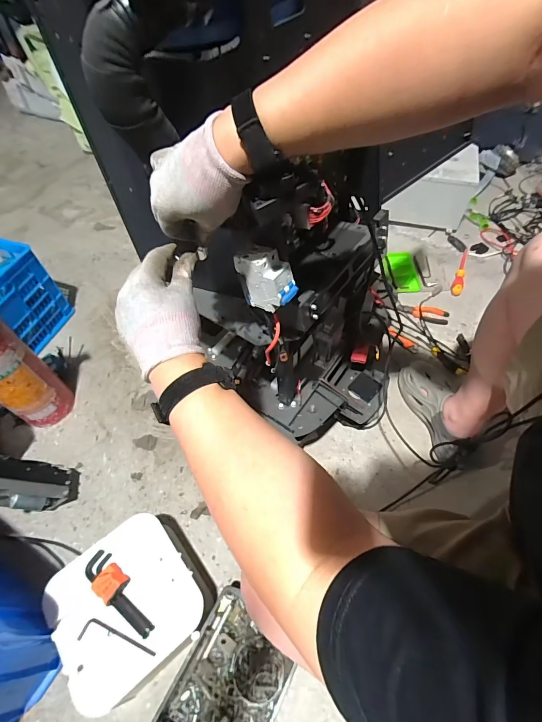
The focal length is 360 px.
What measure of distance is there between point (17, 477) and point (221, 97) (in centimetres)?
80.2

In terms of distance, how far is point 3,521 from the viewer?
82.9 centimetres

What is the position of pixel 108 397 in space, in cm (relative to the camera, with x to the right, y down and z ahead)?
(-46.6, 10.3, 102.3)

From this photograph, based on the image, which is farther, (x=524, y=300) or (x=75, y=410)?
(x=75, y=410)

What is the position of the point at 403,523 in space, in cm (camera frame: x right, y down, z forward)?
(12.8, 15.8, 34.6)

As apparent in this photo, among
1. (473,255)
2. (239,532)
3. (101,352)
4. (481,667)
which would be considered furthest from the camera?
(473,255)

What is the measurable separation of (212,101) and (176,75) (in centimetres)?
4.7

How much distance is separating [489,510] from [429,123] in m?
0.774

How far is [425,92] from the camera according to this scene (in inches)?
10.74

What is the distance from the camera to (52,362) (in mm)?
1064

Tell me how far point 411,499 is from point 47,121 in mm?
2584

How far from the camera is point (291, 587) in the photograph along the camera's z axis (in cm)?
22.8

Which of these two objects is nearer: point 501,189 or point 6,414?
point 6,414

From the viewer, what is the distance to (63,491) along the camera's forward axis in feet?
2.704

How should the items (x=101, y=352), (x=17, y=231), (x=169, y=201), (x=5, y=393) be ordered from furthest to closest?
(x=17, y=231)
(x=101, y=352)
(x=5, y=393)
(x=169, y=201)

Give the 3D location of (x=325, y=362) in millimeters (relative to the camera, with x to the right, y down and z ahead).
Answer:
(132, 4, 860)

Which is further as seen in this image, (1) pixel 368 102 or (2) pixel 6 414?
(2) pixel 6 414

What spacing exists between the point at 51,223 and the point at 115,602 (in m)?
1.436

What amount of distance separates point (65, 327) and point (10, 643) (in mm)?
875

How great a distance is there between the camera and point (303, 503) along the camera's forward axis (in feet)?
0.851

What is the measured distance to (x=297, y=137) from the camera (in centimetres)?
30.2

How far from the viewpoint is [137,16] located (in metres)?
0.323

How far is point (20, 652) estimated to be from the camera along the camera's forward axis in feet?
1.890
